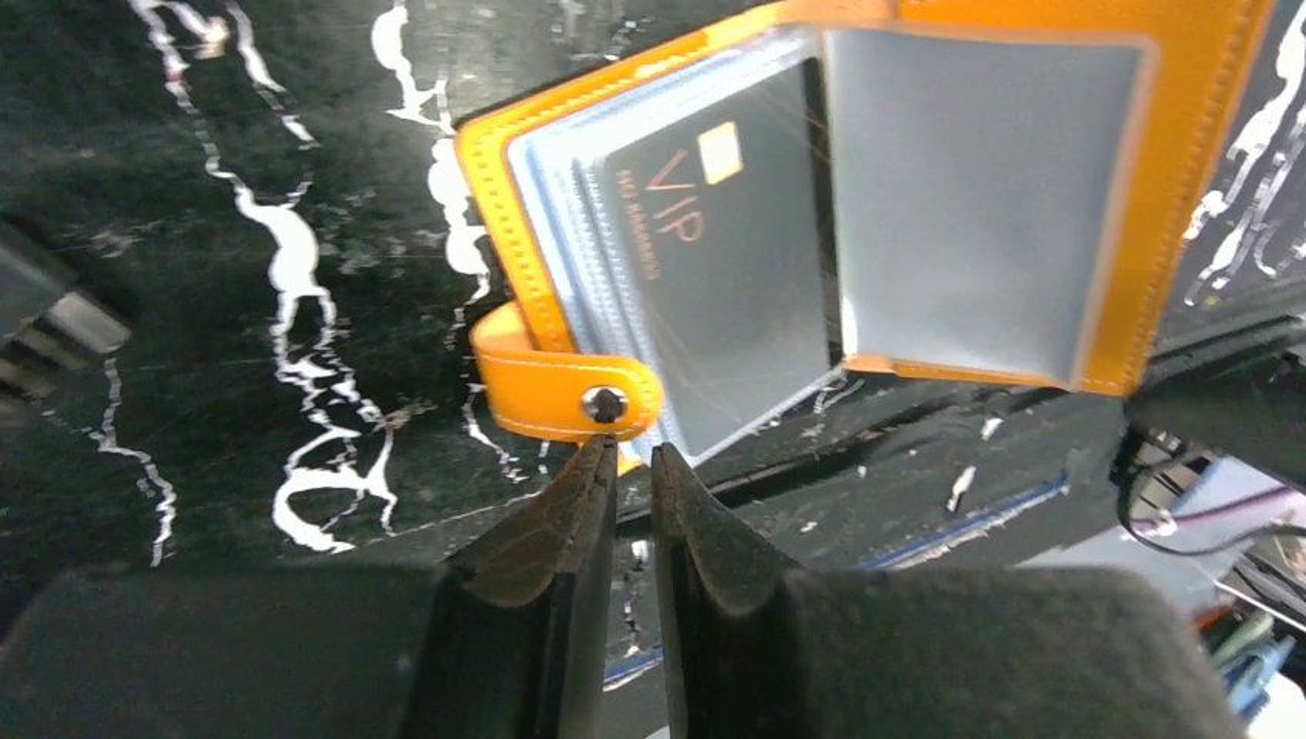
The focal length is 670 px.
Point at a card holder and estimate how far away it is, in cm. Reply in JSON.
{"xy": [1018, 168], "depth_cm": 14.2}
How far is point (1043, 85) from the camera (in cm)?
13.0
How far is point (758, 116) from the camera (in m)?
0.137
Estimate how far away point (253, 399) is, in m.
0.138
